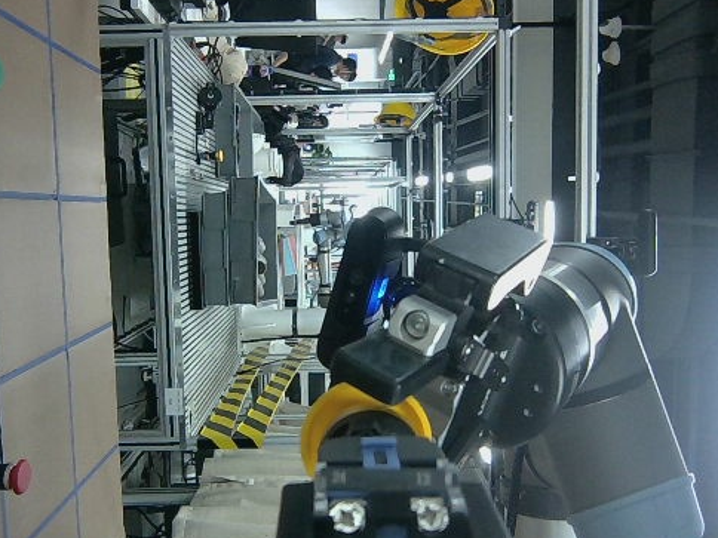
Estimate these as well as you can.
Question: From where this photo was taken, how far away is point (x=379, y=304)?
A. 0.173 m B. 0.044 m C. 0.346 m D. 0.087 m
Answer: C.

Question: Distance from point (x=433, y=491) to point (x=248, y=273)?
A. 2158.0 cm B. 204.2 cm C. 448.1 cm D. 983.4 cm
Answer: B.

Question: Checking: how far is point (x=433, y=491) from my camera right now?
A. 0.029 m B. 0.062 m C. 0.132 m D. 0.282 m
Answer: C.

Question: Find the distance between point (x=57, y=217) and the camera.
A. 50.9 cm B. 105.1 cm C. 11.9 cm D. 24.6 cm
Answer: B.

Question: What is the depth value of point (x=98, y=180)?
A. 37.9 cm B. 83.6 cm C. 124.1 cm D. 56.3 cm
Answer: C.

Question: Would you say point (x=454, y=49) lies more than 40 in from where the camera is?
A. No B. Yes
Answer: B.

